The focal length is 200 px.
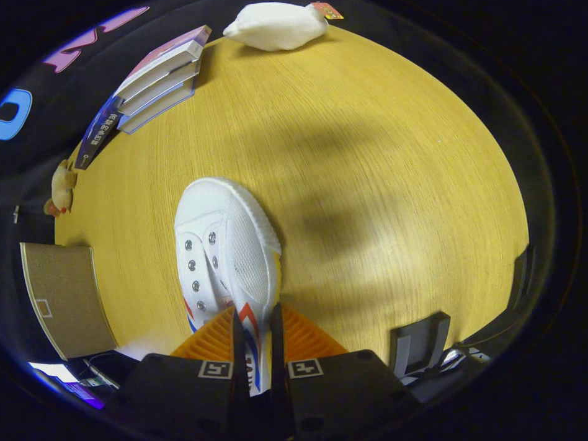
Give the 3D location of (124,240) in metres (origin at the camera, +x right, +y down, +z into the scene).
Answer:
(-0.251, 0.032, 0.226)

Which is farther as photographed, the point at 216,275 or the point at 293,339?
the point at 216,275

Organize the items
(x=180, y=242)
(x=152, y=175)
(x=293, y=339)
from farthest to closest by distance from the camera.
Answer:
(x=152, y=175), (x=180, y=242), (x=293, y=339)

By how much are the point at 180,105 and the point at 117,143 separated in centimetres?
18.6

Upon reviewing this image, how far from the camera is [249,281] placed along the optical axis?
0.12 meters

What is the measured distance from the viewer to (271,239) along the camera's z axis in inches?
5.50

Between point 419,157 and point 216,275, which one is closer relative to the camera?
point 216,275

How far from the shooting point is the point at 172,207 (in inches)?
8.18

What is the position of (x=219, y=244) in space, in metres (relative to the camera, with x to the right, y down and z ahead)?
(-0.051, 0.019, 0.132)

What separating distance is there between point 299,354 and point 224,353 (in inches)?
1.46

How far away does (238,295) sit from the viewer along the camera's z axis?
12.0 cm

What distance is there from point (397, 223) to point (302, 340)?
12.6cm

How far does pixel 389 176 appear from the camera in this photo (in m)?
0.16

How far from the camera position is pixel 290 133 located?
0.19 metres

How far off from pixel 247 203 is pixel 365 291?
0.411 ft

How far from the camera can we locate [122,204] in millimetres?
237

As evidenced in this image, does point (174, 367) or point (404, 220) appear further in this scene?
point (404, 220)

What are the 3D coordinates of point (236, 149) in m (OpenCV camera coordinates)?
(-0.059, -0.088, 0.199)

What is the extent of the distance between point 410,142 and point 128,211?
1.227 feet

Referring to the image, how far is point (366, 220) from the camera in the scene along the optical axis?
0.535 ft

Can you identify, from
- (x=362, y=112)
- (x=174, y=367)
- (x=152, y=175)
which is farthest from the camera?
(x=152, y=175)

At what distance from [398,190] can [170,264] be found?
254mm

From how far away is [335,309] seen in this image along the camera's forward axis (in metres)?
0.16
